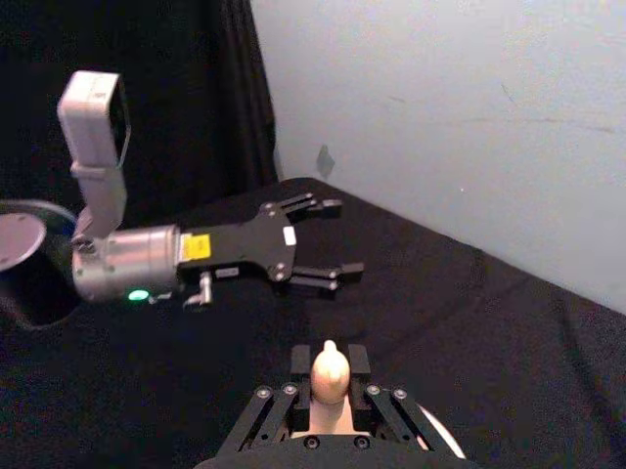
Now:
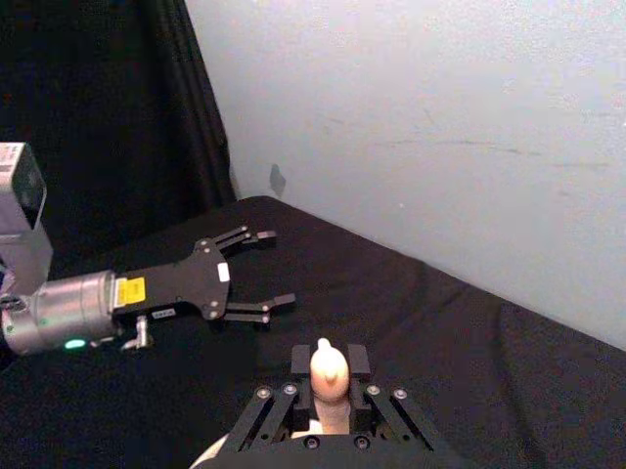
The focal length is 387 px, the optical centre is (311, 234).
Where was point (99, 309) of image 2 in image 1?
[165, 261]
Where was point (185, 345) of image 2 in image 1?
[233, 313]
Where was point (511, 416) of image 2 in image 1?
[588, 412]
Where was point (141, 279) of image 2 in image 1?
[206, 237]
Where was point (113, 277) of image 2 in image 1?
[179, 232]
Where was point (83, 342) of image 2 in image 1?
[146, 294]
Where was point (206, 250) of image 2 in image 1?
[271, 213]
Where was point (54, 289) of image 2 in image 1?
[123, 237]
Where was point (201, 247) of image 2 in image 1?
[266, 210]
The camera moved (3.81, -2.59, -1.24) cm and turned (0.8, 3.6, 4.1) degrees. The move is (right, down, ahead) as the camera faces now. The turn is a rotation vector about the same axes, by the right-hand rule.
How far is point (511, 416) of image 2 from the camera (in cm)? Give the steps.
Match in image 1: (588, 412)
Lens distortion: small
Corrected for the turn = (588, 412) rotated by (-0.8, -3.6, -4.1) degrees = (566, 392)
Disparity in x = 566 − 511 = 55 px
Pixels from centre = 566 − 311 = 255 px
Depth = (focal length × move right − pixels from centre × move ahead) / disparity = (387 × 3.81 − 255 × (-1.24)) / 55 = (1474.47 − (-316.2)) / 55 = 1790.67 / 55 = 32.6 cm
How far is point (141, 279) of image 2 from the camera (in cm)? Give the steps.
Match in image 1: (206, 237)
Lens distortion: small
Corrected for the turn = (206, 237) rotated by (-0.8, -3.6, -4.1) degrees = (180, 251)
Disparity in x = 180 − 141 = 39 px
Pixels from centre = 180 − 311 = -131 px
Depth = (focal length × move right − pixels from centre × move ahead) / disparity = (387 × 3.81 − (-131) × (-1.24)) / 39 = (1474.47 − 162.44) / 39 = 1312.03 / 39 = 33.6 cm
